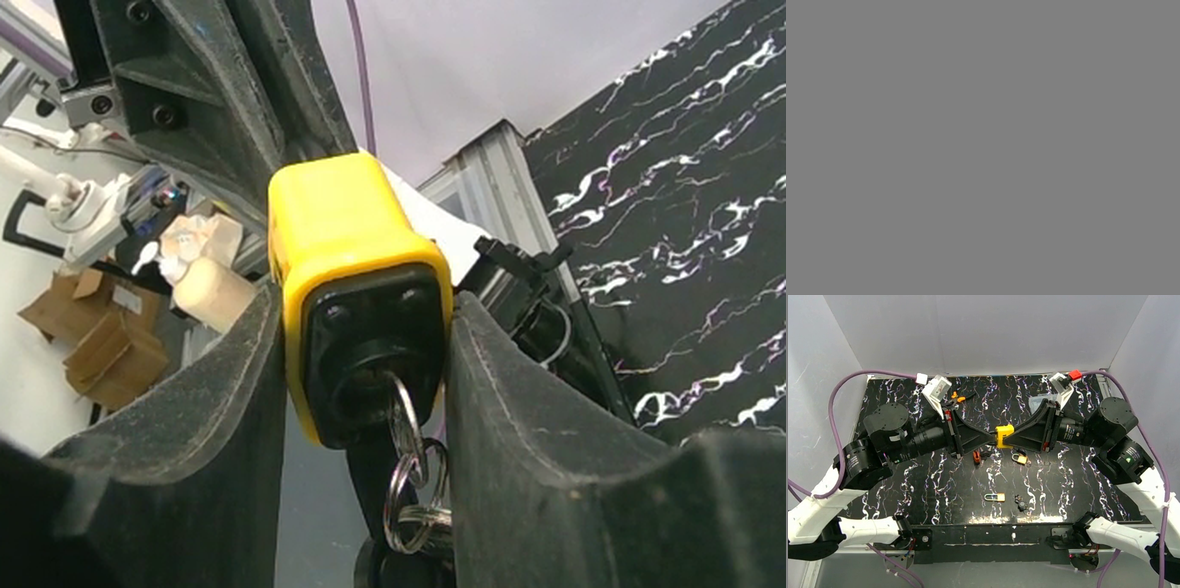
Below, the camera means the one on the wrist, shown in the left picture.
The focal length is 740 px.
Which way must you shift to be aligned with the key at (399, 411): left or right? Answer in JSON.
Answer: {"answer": "right"}
